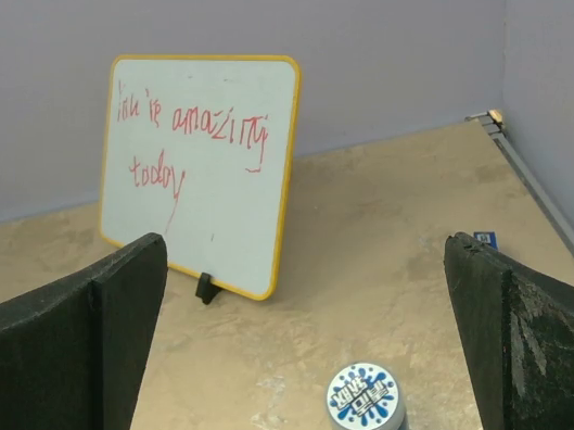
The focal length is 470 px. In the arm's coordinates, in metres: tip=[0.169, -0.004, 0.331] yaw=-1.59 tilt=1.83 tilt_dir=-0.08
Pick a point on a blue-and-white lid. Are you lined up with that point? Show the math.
Blue-and-white lid: at (365, 402)
Going straight down, the gripper lands: below the picture
Error right in the picture ≈ -0.015 m
Error up in the picture ≈ 0.092 m
Picture right, in the arm's axes = (cos(yaw), sin(yaw)) = (cos(-1.59), sin(-1.59)) = (-0.019, -1.000)
Picture up, in the arm's axes = (-sin(yaw), cos(yaw)) = (1.000, -0.019)
Move = error right × picture right + error up × picture up = -0.015 × (-0.019, -1.000) + 0.092 × (1.000, -0.019) = (0.092, 0.013) m
Target = tip + move = (0.169, -0.004) + (0.092, 0.013) = (0.261, 0.009) m
Length of the move = √(0.092² + 0.013²) = 0.093 m
Lined up (within 0.02 m)? 0.093 ≥ 0.02, so no
